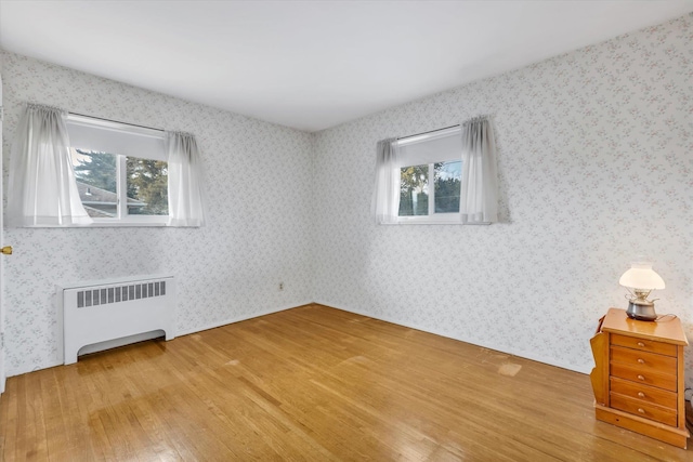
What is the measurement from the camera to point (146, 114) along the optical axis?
3209mm

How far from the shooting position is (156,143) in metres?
3.30

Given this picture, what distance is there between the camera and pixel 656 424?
1.79 meters

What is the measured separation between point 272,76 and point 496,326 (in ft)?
10.5

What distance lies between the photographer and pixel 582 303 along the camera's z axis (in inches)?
101

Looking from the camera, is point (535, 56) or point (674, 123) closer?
point (674, 123)

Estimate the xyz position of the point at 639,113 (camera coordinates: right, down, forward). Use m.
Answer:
(2.16, -0.87, 2.33)

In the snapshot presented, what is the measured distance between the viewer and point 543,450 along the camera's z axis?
168cm

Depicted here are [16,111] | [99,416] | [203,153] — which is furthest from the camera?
[203,153]

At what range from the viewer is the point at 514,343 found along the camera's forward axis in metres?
2.92

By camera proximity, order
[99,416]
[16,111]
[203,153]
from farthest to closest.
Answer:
[203,153], [16,111], [99,416]

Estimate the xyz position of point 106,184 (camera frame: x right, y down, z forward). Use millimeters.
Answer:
(-2308, -448, 3039)

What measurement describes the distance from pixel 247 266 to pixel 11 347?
2140mm

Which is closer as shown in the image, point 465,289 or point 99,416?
point 99,416

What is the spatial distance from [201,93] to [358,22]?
1.98m

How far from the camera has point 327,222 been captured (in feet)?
15.4

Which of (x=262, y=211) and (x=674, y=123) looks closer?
(x=674, y=123)

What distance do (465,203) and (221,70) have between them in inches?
102

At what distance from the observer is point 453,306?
10.9 feet

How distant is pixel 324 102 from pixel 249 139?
1127 millimetres

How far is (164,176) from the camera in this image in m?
3.40

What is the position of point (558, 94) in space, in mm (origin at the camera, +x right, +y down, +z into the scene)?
(1781, -1148, 2656)

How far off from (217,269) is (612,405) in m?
3.72
